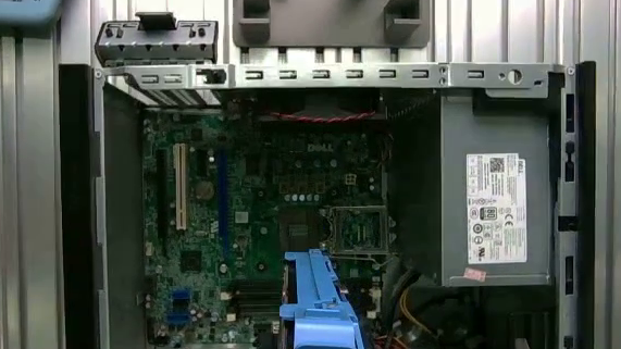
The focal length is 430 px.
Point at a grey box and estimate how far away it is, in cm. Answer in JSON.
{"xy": [434, 146], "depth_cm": 31.3}
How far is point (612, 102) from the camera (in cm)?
46.6
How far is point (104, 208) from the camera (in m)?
0.287
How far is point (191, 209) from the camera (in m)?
0.435
